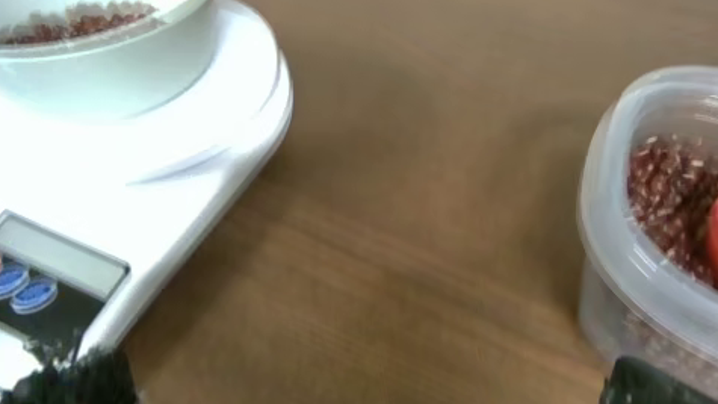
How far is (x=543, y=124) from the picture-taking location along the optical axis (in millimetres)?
270

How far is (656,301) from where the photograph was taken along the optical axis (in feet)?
0.413

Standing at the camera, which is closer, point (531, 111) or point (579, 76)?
point (531, 111)

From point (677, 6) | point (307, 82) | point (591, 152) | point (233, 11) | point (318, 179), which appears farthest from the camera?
point (677, 6)

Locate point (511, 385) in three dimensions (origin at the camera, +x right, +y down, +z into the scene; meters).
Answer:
(0.057, 0.068, 0.181)

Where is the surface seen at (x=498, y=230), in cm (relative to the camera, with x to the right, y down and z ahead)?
(6.4, 1.3, 22.5)

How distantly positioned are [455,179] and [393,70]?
0.310 ft

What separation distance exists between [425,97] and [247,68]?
10.4 cm

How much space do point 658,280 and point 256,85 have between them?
0.185 m

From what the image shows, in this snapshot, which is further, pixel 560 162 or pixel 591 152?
pixel 560 162

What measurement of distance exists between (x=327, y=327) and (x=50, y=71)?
5.46 inches

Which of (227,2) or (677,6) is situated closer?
(227,2)

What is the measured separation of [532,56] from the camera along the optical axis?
0.312 meters

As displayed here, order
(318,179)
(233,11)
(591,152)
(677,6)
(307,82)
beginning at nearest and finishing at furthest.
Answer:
(591,152) < (318,179) < (233,11) < (307,82) < (677,6)

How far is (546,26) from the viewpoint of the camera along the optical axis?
334 mm

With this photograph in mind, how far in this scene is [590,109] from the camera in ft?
0.913

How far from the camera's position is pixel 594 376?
0.182 metres

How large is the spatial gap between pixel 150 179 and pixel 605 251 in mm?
178

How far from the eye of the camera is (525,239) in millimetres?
222

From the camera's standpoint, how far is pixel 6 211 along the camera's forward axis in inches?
8.21

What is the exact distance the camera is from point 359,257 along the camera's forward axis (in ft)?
0.712

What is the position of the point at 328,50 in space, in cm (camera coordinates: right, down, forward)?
(-1.9, -9.8, 31.6)

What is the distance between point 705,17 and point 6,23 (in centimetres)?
43.6
